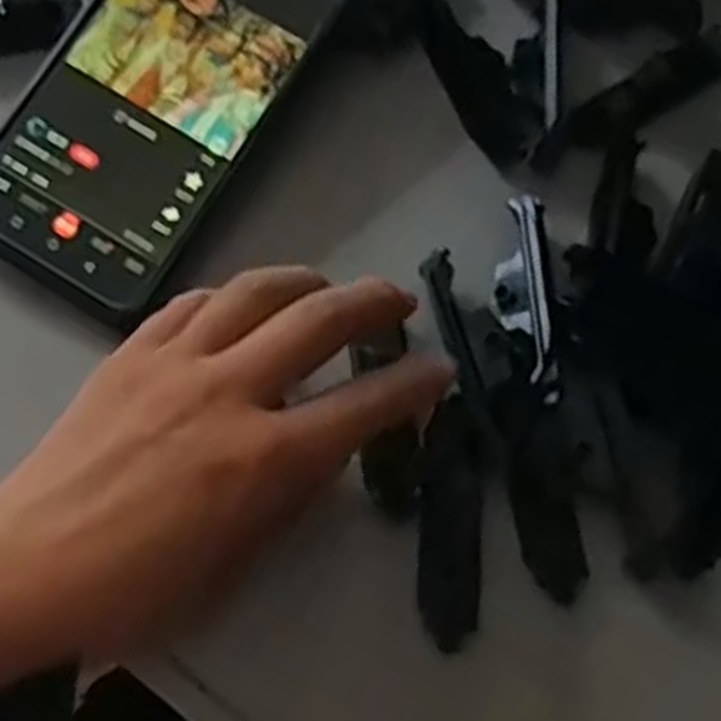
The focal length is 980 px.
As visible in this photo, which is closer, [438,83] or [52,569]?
[52,569]

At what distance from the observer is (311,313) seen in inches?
11.20

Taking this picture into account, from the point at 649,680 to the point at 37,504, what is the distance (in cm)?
19.3

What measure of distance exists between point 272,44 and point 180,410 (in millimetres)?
157

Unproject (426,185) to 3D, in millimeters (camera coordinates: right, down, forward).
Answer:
(24, -65, 377)

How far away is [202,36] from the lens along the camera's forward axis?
357 mm

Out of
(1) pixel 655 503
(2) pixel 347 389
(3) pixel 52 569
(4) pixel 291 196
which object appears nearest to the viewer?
(3) pixel 52 569

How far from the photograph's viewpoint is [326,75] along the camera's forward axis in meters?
0.383

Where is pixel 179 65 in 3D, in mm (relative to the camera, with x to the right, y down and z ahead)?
(-66, -106, 353)

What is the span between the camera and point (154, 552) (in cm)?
26.2

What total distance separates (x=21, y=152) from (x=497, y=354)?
0.179 meters

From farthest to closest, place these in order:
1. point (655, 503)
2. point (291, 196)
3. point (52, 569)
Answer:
point (291, 196), point (655, 503), point (52, 569)

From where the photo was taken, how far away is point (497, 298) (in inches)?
13.79

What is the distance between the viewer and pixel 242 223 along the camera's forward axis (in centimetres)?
35.4

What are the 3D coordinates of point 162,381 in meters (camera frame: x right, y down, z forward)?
(-0.057, 0.006, 0.278)

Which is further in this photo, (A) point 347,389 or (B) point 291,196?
(B) point 291,196

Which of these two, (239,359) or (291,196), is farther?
(291,196)

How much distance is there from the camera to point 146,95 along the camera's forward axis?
35.0 cm

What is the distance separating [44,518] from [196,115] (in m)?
0.162

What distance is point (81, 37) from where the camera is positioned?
1.148 feet

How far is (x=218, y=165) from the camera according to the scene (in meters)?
0.347

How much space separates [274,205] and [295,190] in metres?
0.010

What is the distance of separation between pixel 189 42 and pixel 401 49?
8.5 centimetres
